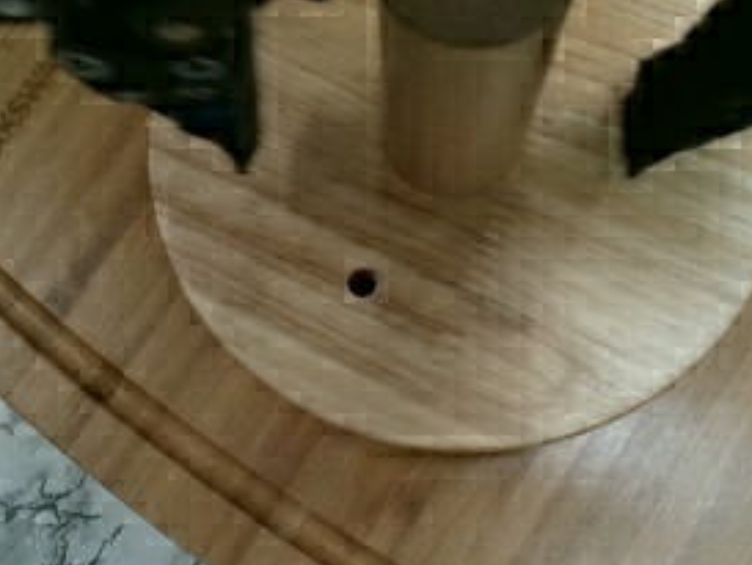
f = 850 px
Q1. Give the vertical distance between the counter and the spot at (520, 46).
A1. 0.101 m

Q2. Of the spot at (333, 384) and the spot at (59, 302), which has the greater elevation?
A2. the spot at (333, 384)

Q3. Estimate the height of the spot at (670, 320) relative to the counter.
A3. 0.037 m

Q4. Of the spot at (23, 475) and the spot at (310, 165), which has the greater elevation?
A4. the spot at (310, 165)

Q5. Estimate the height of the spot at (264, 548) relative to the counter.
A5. 0.016 m

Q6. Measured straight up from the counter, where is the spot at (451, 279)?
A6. 0.039 m

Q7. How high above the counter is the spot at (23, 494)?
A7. 0.000 m

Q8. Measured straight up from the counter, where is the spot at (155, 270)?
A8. 0.017 m

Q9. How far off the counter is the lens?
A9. 0.224 m

